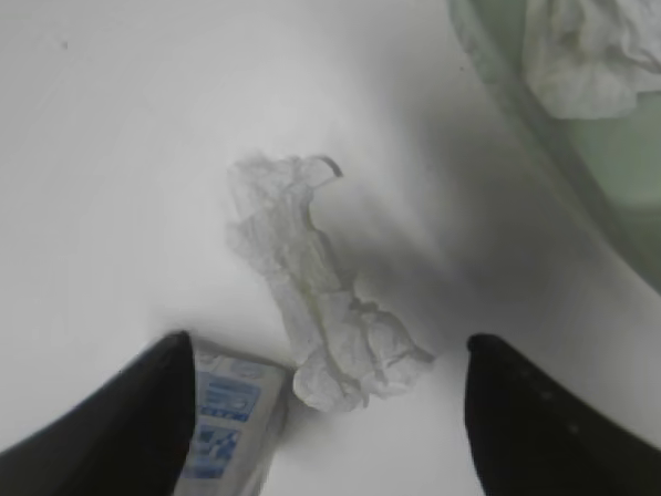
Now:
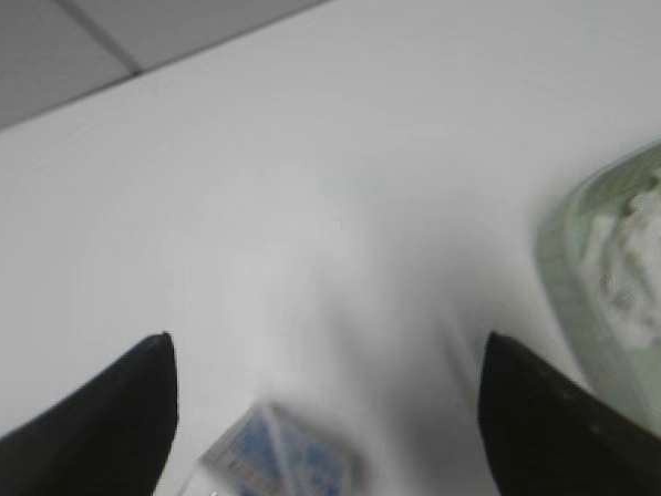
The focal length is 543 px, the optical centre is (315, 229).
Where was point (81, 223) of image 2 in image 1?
out of view
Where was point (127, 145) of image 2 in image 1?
out of view
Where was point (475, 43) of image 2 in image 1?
out of view
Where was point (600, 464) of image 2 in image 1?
on the gripper
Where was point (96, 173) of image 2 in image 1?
out of view
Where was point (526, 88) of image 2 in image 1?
out of view
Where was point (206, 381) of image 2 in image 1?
hidden
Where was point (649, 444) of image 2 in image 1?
on the gripper
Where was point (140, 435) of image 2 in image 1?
on the gripper
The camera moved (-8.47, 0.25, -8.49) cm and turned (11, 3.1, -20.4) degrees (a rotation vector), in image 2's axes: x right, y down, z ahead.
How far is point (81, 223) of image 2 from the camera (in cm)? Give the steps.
Match in image 1: out of view, so can't triangulate
Depth ~ 35.4 cm
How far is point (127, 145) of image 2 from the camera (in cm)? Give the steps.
Match in image 1: out of view, so can't triangulate
Depth ~ 35.5 cm
